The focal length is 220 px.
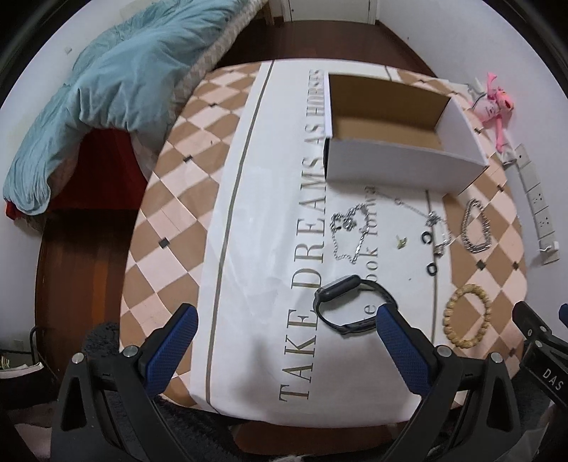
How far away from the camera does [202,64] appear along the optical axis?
0.397 metres

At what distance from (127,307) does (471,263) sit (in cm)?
42.0

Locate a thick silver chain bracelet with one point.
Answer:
(476, 227)

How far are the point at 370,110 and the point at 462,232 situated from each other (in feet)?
0.645

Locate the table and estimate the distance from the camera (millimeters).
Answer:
(170, 220), 239 millimeters

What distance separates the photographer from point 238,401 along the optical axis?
0.172 metres

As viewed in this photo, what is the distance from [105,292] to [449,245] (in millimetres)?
1116

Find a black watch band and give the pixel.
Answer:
(355, 309)

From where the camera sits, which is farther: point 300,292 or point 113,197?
point 113,197

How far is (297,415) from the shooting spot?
0.163 meters

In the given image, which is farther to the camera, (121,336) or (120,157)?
(120,157)

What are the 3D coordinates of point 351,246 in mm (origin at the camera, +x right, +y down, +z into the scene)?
(65, 5, 207)

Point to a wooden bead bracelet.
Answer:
(465, 320)

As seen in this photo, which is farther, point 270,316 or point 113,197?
point 113,197

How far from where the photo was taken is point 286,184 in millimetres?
235

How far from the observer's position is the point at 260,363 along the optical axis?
0.183m

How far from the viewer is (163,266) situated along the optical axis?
0.224 meters

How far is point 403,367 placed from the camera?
75 mm

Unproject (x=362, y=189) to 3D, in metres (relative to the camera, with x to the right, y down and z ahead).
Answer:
(0.084, -0.057, 0.224)

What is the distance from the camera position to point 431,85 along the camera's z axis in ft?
0.897

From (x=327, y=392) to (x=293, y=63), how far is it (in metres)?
0.508

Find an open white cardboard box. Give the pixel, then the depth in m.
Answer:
(398, 167), 0.187 m

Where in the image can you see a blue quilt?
(107, 89)
